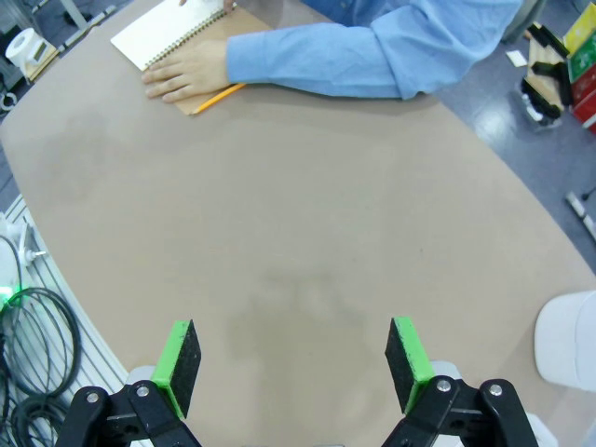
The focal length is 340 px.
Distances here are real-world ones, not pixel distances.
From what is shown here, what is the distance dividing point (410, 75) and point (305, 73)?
14.1cm

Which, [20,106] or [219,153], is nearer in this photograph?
[219,153]

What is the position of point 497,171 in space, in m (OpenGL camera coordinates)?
(0.299, 0.088, -0.442)

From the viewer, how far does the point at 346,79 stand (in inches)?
16.55

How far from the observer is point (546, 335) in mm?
355

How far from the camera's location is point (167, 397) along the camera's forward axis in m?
0.10

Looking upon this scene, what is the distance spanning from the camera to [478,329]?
0.39 meters

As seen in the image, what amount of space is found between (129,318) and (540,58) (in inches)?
95.45

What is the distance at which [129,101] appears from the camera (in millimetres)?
475

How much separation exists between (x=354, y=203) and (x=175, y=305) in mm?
264

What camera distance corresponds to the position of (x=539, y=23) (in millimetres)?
1647

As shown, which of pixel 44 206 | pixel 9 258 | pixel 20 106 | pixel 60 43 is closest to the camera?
pixel 44 206

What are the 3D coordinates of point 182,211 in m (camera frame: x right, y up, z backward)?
(-0.154, 0.025, -0.432)

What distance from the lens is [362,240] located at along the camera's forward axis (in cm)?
42.0

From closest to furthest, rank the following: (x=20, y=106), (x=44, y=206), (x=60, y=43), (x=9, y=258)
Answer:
(x=44, y=206)
(x=20, y=106)
(x=9, y=258)
(x=60, y=43)

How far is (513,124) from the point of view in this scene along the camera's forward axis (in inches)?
56.93

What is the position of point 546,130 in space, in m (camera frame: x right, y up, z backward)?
(1.357, 0.545, -1.441)

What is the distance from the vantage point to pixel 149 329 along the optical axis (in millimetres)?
397

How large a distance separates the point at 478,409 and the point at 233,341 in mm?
351

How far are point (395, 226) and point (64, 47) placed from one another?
217.8 cm

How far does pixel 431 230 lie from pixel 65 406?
72.0 centimetres

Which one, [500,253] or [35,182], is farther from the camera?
[35,182]

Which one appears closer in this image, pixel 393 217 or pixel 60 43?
pixel 393 217
